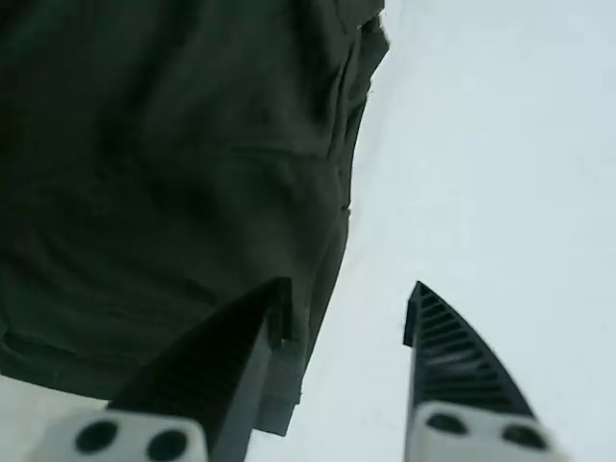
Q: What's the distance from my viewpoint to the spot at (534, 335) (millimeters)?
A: Maybe 226 mm.
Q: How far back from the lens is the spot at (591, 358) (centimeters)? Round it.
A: Close to 24 cm.
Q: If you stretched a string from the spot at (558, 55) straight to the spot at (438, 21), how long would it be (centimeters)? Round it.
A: 7 cm or so.
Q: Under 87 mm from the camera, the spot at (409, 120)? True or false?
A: False
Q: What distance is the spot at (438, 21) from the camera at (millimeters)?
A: Roughly 209 mm from the viewpoint.
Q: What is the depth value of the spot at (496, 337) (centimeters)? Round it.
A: About 22 cm from the camera.
